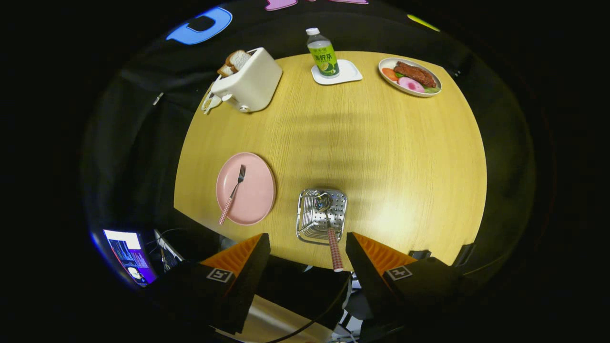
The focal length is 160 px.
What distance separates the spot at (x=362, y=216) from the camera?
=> 30.5cm
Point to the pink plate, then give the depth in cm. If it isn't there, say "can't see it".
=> (x=257, y=195), 38.3cm
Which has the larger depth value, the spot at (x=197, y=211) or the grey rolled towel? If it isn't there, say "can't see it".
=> can't see it
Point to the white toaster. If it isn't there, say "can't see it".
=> (x=250, y=81)
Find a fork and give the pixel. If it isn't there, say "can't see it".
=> (x=230, y=199)
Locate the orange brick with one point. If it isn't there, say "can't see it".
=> can't see it
